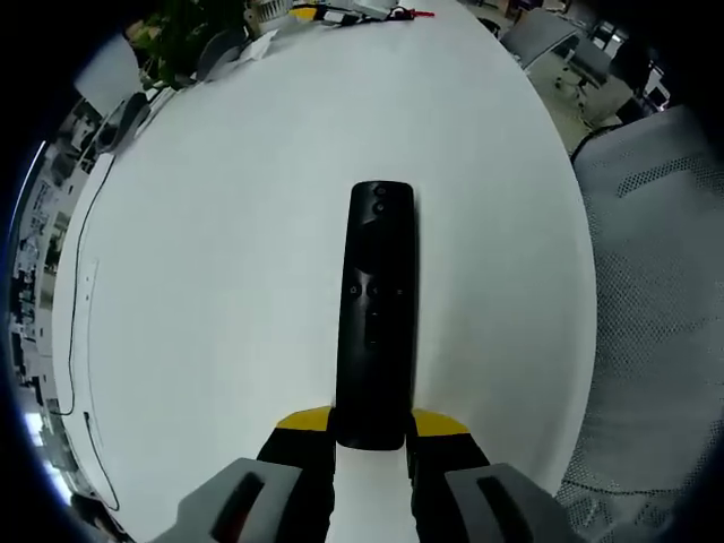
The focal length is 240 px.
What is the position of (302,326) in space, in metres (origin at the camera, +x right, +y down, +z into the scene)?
(-0.041, 0.021, 0.131)

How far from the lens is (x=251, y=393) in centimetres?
12.5

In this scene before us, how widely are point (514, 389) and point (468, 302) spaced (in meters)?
0.06

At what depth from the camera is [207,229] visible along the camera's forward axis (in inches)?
5.78

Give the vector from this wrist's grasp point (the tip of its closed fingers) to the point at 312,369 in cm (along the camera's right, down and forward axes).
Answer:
(-3.2, -0.6, 0.2)

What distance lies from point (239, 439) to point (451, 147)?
10.14 inches

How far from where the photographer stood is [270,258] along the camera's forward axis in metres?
0.14

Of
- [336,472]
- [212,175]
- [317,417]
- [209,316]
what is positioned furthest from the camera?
[212,175]

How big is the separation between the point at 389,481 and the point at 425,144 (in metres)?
0.23

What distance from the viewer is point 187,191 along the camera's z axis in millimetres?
157

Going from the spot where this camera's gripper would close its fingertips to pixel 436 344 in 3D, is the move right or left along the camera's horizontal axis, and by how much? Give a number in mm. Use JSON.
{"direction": "right", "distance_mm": 37}

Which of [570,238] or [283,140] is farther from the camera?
[283,140]

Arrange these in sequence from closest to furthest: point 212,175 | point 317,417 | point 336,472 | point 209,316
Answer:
point 317,417 → point 336,472 → point 209,316 → point 212,175

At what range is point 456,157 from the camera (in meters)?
0.15

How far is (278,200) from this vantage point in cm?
14.6

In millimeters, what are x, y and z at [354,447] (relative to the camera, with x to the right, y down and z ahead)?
(-9, 75, 96)

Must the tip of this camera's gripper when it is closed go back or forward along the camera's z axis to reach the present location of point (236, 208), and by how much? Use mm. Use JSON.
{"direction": "forward", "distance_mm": 24}

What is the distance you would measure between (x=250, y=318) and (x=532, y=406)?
0.614 ft

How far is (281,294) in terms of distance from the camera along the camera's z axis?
0.442 ft

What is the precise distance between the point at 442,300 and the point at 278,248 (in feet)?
0.34

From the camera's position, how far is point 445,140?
0.15m

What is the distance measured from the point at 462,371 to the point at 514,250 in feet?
0.27

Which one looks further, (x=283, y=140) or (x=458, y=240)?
(x=283, y=140)

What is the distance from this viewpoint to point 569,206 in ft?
0.45

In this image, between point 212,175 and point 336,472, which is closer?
point 336,472

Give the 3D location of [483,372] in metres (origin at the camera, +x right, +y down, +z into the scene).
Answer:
(0.063, 0.048, 0.121)

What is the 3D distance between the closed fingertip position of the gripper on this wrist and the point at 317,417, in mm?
41
